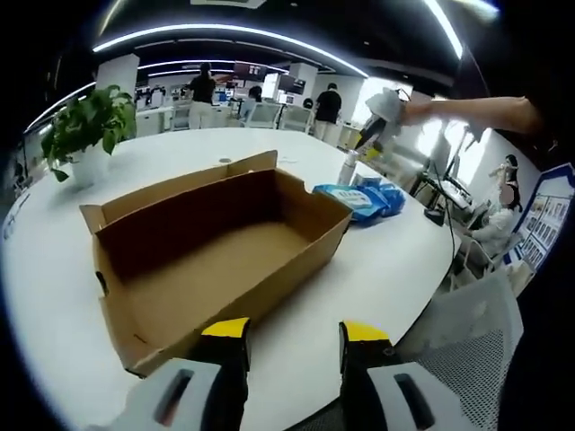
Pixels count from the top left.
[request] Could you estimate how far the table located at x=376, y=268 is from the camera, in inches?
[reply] 12.0 inches
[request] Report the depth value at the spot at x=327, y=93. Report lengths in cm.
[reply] 255.4 centimetres
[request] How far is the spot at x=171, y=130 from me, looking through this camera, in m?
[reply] 2.144 metres
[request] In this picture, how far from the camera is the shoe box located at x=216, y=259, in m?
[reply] 0.242 metres
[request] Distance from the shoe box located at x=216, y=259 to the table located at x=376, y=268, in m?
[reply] 0.259 metres
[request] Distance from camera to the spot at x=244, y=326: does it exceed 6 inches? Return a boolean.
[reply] false
